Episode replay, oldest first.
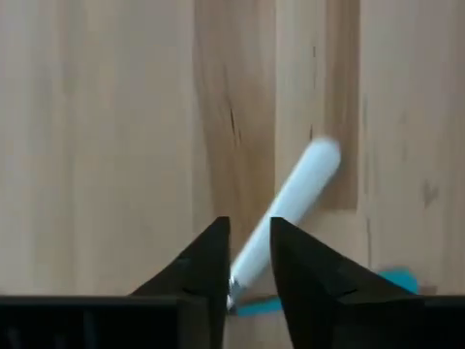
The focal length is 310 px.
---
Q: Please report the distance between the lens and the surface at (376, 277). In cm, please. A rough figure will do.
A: 7 cm
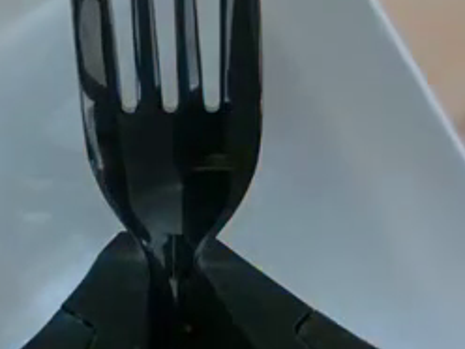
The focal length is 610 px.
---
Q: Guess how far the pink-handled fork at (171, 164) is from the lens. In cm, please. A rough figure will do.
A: 9 cm
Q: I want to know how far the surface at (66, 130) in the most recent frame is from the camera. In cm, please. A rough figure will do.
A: 17 cm
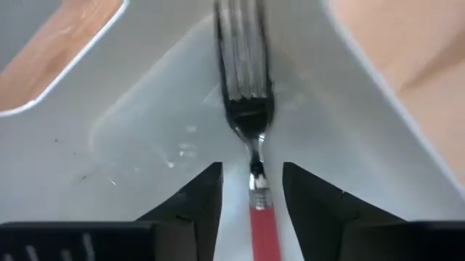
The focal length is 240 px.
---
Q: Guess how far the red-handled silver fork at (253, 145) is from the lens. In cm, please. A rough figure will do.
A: 13 cm
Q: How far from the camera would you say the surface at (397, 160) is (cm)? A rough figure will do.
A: 13 cm
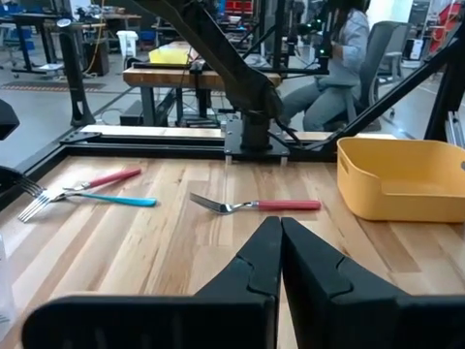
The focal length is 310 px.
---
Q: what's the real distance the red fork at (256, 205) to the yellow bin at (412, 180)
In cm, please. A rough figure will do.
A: 29 cm
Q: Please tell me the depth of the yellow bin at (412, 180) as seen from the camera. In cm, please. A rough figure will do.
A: 53 cm
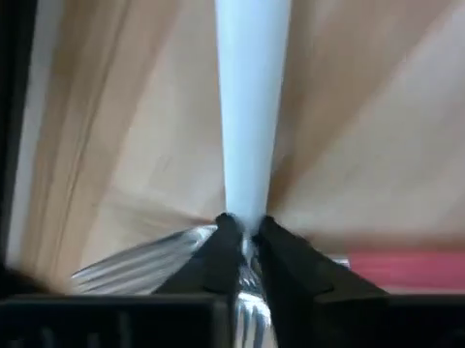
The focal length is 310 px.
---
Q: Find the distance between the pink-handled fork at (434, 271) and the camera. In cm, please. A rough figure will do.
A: 10 cm
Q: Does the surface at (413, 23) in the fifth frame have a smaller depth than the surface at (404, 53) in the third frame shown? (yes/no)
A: yes
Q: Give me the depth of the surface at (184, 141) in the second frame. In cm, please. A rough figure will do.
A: 9 cm
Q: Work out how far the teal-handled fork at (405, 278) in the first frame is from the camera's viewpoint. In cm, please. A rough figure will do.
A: 16 cm
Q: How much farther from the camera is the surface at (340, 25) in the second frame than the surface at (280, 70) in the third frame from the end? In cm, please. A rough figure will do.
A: 5 cm
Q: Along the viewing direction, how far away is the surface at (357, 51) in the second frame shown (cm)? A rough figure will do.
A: 18 cm
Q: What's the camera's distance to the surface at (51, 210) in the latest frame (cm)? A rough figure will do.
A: 12 cm
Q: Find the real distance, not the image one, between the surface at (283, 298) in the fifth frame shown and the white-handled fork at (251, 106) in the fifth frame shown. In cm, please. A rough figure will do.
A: 5 cm
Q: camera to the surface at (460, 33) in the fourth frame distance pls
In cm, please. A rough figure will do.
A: 51 cm
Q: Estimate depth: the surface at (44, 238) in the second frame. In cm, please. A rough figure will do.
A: 17 cm
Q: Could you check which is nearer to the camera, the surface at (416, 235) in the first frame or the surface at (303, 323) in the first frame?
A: the surface at (303, 323) in the first frame
